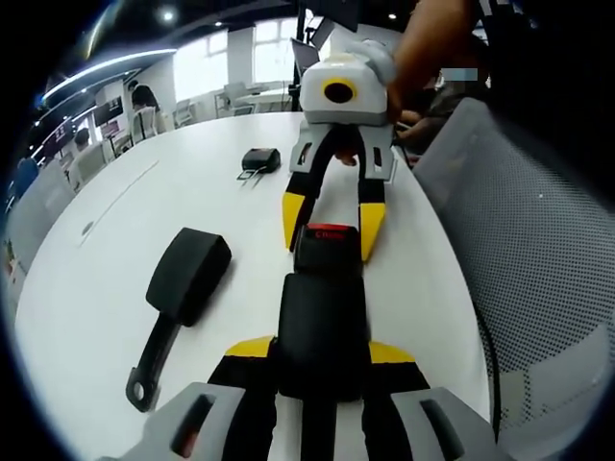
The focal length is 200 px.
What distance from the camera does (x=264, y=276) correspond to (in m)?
0.159

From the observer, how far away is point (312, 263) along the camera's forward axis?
0.466 ft

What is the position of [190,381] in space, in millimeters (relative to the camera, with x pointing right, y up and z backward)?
(-85, -92, -95)

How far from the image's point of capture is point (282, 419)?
0.287ft

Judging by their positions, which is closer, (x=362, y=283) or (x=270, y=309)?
(x=362, y=283)

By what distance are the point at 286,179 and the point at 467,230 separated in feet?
0.776

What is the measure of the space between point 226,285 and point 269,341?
74mm

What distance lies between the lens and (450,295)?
0.486 feet

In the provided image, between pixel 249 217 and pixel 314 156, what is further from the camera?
pixel 249 217

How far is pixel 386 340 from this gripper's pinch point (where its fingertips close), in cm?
4.7

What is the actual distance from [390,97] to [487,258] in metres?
0.184

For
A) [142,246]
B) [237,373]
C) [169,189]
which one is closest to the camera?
[237,373]

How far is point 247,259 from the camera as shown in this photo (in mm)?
170

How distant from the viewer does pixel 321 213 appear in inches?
8.50

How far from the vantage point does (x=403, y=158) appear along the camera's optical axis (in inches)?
13.97

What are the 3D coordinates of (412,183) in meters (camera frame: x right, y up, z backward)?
(0.148, 0.095, -0.279)

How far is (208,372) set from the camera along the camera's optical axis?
10.3 centimetres

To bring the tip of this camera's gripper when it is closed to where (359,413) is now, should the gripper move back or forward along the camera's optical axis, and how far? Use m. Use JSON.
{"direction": "back", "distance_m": 0.025}

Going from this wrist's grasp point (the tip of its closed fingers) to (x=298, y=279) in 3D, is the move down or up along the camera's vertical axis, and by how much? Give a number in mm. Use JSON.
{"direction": "up", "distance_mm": 38}

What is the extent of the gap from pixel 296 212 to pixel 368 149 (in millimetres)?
87

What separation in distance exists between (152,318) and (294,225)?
151mm

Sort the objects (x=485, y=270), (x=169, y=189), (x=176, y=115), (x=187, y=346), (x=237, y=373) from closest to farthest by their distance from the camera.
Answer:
1. (x=237, y=373)
2. (x=187, y=346)
3. (x=485, y=270)
4. (x=169, y=189)
5. (x=176, y=115)

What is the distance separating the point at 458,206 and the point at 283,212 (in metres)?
0.201

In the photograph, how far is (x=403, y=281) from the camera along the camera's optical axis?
15.9cm

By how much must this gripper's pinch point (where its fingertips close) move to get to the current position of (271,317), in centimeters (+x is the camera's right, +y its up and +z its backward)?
(-3.6, 0.8, -2.0)

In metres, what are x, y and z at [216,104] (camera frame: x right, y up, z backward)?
(-2.184, 3.095, -3.251)
